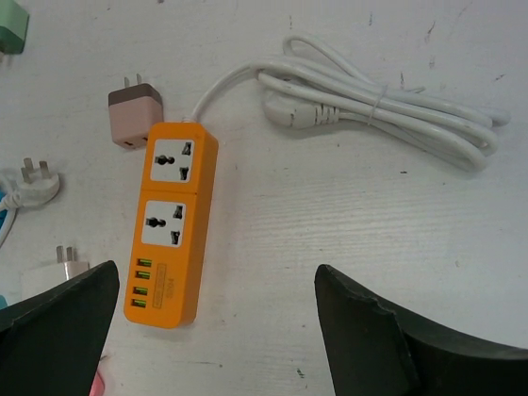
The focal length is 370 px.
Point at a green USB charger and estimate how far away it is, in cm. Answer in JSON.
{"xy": [1, 24], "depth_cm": 35.6}
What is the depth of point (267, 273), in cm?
28.8
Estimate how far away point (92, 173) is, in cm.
34.2
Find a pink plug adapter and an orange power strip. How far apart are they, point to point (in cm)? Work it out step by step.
Pink plug adapter: pixel (135, 106), depth ≈ 30.6 cm
Orange power strip: pixel (173, 212), depth ≈ 28.1 cm
Offset in the image plane ≈ 9.7 cm
Depth offset = 30.6 - 28.1 = 2.5 cm
Total distance = √(offset in the image plane² + depth offset²) = √(9.7² + 2.5²) = 10.0 cm
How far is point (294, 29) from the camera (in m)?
0.303
